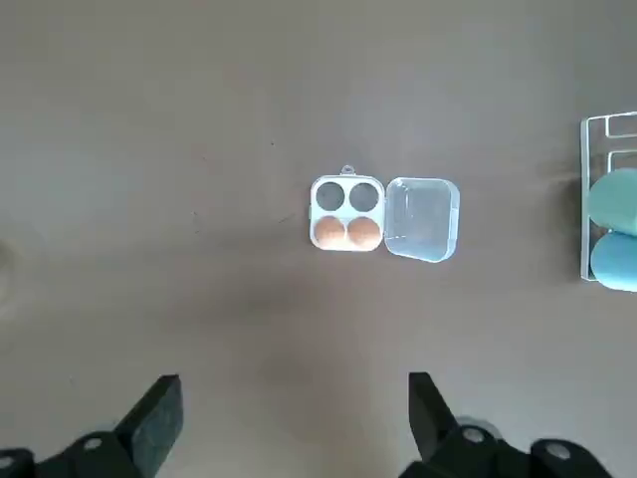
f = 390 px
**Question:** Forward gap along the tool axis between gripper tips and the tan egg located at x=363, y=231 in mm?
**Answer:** The along-axis distance from the fingertips to the tan egg located at x=363, y=231 works out to 375 mm.

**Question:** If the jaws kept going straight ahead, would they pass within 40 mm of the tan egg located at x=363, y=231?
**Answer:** no

